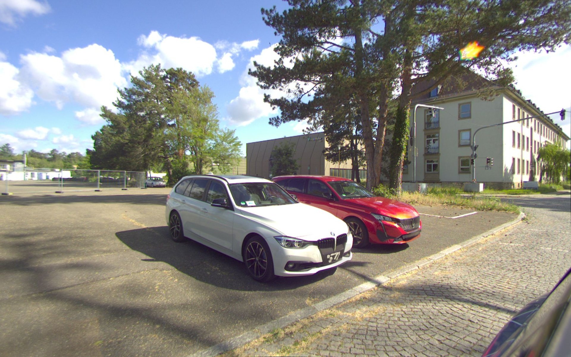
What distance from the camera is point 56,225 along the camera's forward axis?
7.61m

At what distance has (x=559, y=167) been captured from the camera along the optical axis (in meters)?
45.9

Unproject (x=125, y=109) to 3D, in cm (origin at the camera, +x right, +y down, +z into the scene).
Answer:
(-2352, -953, 4445)

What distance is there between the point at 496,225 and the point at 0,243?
506 inches

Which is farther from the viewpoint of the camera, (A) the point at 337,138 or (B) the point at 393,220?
(A) the point at 337,138

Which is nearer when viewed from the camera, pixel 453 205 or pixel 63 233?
pixel 63 233

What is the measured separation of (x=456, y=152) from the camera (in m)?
39.7

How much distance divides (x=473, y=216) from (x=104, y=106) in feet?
148

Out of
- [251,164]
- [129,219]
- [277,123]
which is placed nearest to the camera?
[129,219]

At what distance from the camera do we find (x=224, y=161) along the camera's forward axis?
46.1 m

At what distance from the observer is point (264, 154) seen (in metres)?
72.0

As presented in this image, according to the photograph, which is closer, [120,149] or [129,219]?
[129,219]

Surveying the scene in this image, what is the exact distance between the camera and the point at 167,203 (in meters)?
6.84

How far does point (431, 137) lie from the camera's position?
139 feet

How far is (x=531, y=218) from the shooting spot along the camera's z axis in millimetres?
11063

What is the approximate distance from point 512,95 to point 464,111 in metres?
5.49

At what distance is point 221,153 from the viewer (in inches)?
1591

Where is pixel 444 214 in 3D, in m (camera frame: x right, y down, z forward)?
(6.40, 1.48, 11.59)

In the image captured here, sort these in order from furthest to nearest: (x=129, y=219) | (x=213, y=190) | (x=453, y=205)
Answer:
(x=453, y=205), (x=129, y=219), (x=213, y=190)

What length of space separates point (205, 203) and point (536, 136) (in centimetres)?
6063

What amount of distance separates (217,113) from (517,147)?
41.2 m

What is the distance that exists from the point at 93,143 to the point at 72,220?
70634 millimetres

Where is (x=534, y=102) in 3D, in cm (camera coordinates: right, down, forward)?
(4298, -1185, 5022)
